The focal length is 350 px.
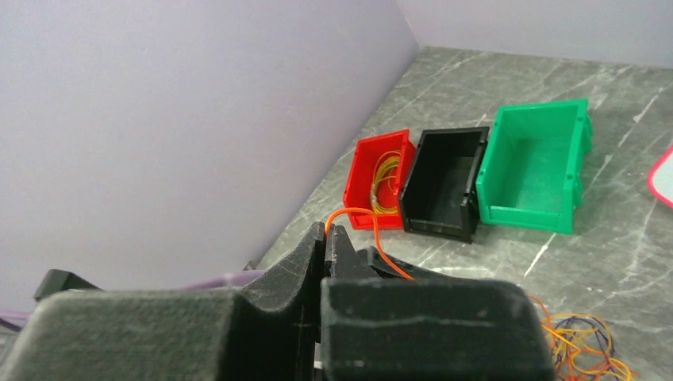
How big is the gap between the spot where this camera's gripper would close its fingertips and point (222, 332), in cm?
11.8

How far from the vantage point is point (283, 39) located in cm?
70.3

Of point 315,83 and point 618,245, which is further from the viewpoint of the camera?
point 315,83

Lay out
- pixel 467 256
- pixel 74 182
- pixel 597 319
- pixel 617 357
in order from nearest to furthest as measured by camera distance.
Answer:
pixel 617 357 → pixel 597 319 → pixel 467 256 → pixel 74 182

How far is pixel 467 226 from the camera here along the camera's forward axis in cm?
50.8

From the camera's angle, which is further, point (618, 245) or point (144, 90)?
point (144, 90)

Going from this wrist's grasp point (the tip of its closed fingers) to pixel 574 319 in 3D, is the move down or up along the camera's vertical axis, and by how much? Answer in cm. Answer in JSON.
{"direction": "down", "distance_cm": 14.2}

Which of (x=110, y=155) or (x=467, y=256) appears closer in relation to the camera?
(x=467, y=256)

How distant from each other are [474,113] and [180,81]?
55.8 centimetres

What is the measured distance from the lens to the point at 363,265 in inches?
3.75

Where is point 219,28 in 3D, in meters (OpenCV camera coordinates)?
(-0.227, -0.296, 0.631)

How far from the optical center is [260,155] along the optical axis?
2.518ft

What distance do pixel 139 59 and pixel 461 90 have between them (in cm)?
61.2

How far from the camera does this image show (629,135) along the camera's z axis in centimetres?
48.2

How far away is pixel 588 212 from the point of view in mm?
467

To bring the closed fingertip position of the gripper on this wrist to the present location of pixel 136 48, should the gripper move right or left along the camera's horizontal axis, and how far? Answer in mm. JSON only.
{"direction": "left", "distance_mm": 341}

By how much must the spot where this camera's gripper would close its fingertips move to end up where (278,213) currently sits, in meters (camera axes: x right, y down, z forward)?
(-0.153, 0.043, 0.699)

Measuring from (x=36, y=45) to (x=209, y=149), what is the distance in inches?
11.80

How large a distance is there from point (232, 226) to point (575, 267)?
0.66 m

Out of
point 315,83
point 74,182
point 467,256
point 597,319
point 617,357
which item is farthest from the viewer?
point 315,83

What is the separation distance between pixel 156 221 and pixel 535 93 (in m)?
0.76

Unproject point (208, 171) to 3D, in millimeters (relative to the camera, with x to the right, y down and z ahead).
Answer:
(-280, -35, 716)

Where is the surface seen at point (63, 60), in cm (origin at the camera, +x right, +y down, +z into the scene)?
(-43.4, -19.9, 52.8)

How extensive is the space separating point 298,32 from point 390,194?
38.5cm

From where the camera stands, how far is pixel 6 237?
567mm

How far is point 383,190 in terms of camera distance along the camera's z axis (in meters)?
0.71

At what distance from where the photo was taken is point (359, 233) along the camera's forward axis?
0.70 metres
